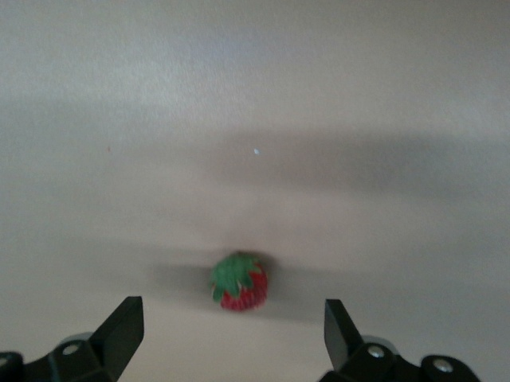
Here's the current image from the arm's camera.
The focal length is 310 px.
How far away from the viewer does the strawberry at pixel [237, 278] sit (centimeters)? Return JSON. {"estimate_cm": 15.9}
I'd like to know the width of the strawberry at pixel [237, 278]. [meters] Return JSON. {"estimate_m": 0.030}
